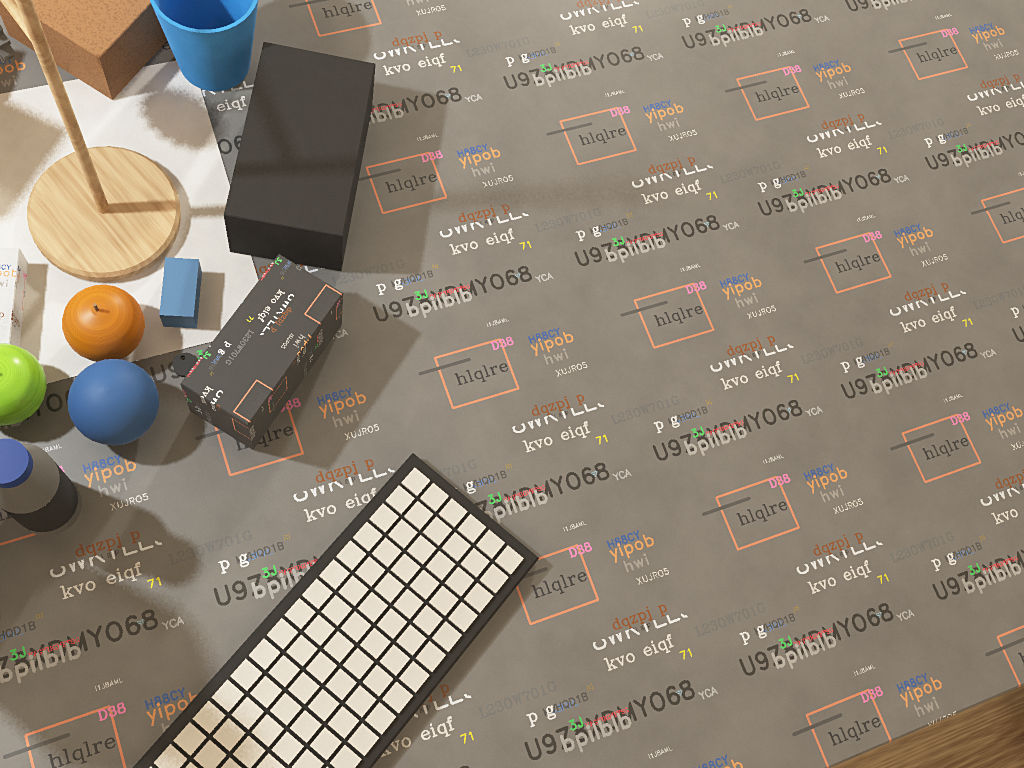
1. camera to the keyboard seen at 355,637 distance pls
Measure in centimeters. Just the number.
83.4
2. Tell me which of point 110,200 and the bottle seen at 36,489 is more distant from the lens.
point 110,200
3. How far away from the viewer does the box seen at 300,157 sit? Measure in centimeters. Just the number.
89.6
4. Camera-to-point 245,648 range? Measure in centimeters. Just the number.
82.2
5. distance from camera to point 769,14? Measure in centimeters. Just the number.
110.5
